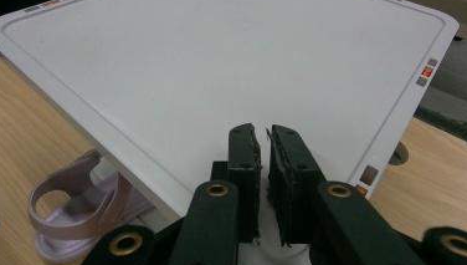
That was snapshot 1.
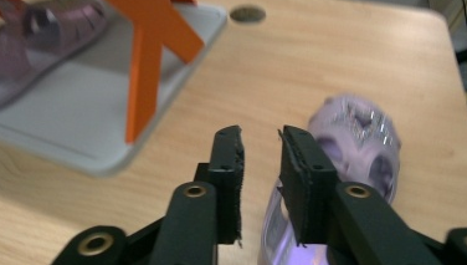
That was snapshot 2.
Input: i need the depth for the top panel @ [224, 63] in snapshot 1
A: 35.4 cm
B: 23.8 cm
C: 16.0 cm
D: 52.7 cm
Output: C
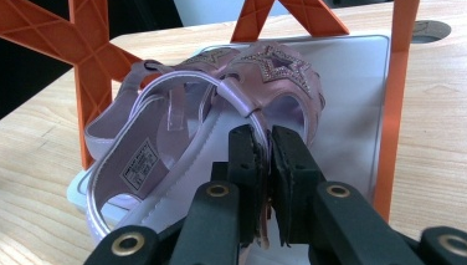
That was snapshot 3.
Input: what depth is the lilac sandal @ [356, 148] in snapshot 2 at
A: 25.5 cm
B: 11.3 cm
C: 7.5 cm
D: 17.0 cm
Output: D
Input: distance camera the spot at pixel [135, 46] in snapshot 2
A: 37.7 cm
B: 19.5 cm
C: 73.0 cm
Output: B
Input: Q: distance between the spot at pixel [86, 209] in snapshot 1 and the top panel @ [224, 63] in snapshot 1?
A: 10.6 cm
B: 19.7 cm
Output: B
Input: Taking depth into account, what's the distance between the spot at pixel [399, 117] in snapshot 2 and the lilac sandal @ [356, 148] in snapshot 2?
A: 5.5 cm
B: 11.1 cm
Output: B
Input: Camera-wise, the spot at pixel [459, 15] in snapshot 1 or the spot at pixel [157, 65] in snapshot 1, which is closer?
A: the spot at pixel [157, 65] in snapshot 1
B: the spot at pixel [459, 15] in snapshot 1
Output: A
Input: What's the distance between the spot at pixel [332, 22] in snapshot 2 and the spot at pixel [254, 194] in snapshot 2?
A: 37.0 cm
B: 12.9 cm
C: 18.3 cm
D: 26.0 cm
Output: D
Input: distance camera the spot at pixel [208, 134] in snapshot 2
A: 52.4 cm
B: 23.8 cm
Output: B
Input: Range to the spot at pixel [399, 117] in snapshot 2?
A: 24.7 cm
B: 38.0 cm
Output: A
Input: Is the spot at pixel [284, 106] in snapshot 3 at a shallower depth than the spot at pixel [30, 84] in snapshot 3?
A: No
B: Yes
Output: B
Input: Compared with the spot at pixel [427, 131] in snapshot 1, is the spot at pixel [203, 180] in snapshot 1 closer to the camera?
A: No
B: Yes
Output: B
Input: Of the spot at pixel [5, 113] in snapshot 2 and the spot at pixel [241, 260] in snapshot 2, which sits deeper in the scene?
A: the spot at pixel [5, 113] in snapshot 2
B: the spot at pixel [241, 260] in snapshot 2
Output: A
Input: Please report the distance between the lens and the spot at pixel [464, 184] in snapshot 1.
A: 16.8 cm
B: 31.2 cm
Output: B
